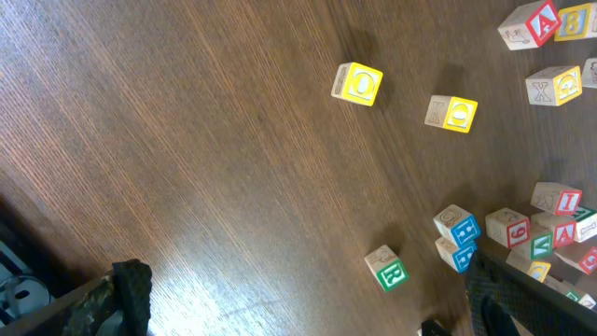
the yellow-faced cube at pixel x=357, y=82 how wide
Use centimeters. I'd estimate 3.9 cm.
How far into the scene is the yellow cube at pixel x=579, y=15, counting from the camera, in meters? It's roughly 0.295 m from the lens.
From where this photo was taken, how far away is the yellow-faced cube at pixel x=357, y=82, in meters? Roughly 0.257 m.
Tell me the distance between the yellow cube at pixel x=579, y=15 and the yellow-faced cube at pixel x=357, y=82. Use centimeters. Around 24.1 cm, point to point.
